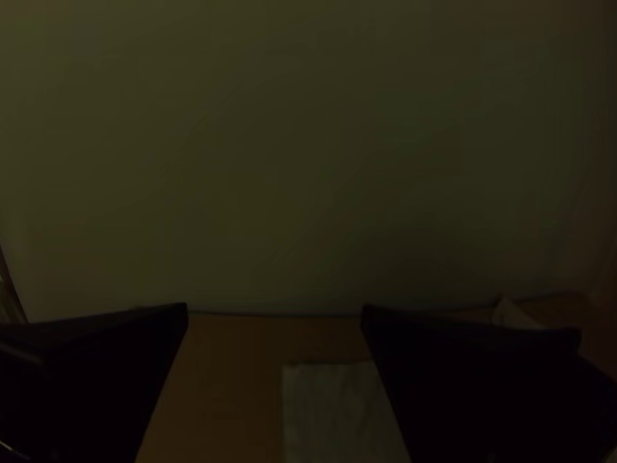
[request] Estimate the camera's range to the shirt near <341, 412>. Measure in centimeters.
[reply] Roughly 34.7 cm.
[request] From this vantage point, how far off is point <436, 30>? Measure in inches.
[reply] Point <436, 30> sits about 12.6 in away.
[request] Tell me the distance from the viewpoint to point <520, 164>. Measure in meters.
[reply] About 0.442 m.
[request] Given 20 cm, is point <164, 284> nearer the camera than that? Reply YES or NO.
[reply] NO
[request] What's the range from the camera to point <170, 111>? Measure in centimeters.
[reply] 33.1 cm or so.
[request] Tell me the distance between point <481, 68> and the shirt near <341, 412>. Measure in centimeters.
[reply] About 54.4 cm, straight-line.
